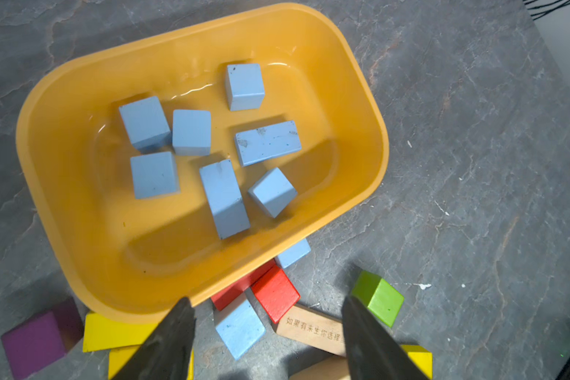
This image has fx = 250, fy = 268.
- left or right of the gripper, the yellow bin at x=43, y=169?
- Left
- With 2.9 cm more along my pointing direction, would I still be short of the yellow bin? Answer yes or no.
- Yes
